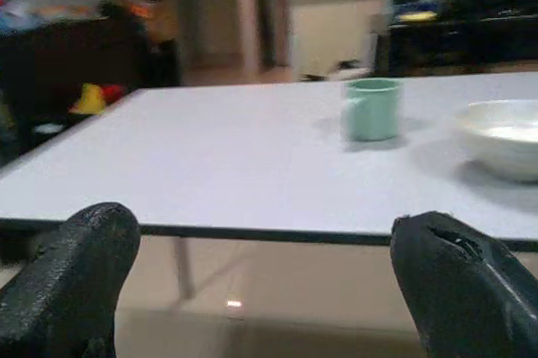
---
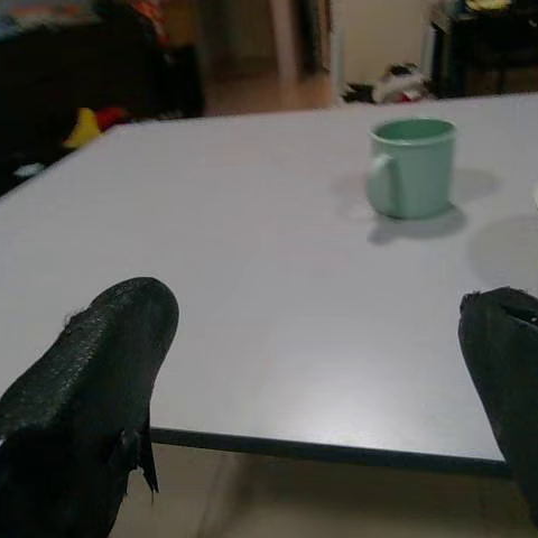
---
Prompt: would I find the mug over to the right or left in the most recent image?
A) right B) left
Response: A

